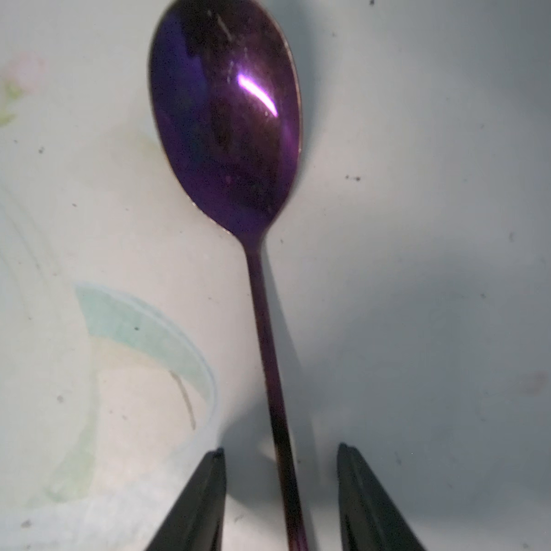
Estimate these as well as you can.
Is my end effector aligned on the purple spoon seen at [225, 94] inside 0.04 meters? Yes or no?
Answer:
no
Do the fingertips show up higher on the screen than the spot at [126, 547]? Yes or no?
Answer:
yes
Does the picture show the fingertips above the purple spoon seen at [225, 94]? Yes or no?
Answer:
no
